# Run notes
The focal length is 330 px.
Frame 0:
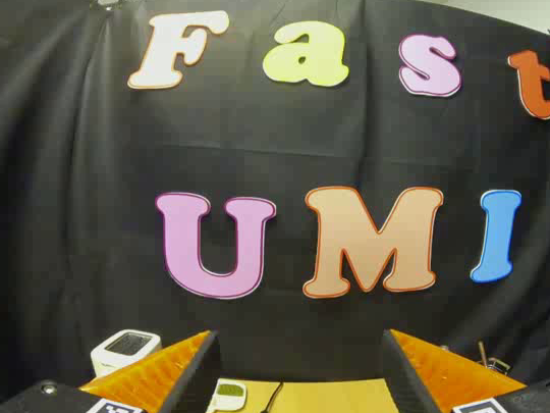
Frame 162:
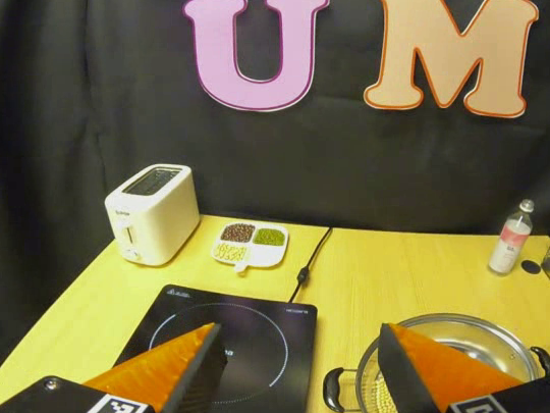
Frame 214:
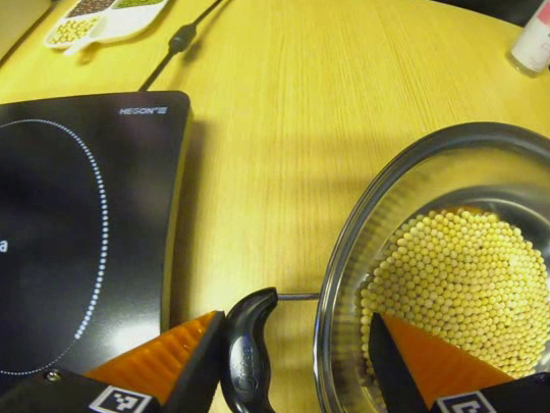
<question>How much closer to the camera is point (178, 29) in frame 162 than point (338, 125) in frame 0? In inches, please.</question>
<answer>6.9 inches.</answer>
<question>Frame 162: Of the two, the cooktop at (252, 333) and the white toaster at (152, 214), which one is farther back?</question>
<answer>The white toaster.</answer>
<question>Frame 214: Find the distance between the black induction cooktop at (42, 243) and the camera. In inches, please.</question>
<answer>6.0 inches.</answer>
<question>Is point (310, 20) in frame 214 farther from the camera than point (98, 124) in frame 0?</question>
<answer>No.</answer>
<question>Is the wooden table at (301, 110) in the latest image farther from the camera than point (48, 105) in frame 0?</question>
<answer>No.</answer>
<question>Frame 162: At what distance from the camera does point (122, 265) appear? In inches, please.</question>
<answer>25.3 inches.</answer>
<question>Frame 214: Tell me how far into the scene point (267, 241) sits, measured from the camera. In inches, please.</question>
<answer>8.6 inches.</answer>
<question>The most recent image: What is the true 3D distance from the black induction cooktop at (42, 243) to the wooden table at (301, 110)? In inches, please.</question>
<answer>8.8 inches.</answer>
